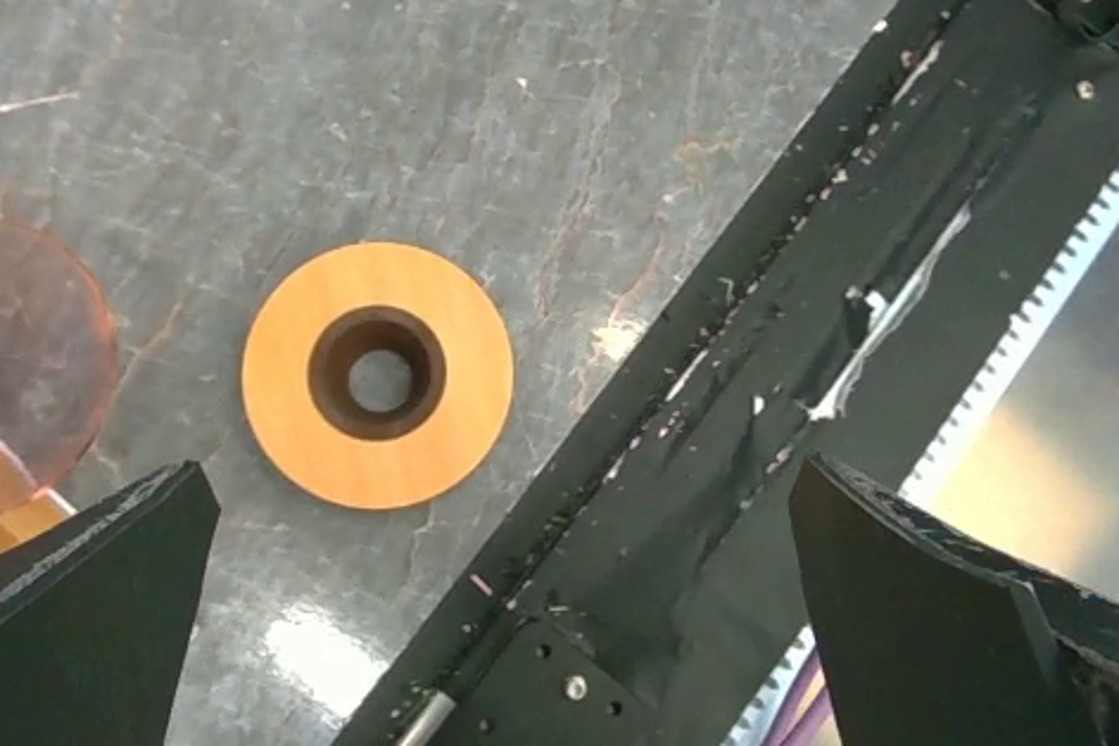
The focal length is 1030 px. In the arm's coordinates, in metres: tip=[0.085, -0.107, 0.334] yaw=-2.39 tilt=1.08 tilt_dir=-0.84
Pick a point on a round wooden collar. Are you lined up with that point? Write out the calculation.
Round wooden collar: pixel (378, 298)
Spot straight below the gripper: (478, 541)
Offset right in the image ≈ -0.045 m
Offset up in the image ≈ 0.108 m
Image right, in the arm's axes = (cos(yaw), sin(yaw)) = (cos(-2.39), sin(-2.39)) = (-0.731, -0.683)
Image up, in the arm's axes = (-sin(yaw), cos(yaw)) = (0.683, -0.731)
Move = offset right · image right + offset up · image up = -0.045 · (-0.731, -0.683) + 0.108 · (0.683, -0.731) = (0.107, -0.048) m
Goal = tip + move = (0.085, -0.107) + (0.107, -0.048) = (0.192, -0.155) m
Length of the move = √(0.107² + (-0.048)²) = 0.117 m
Lined up (within 0.02 m)? 0.117 ≥ 0.02, so no
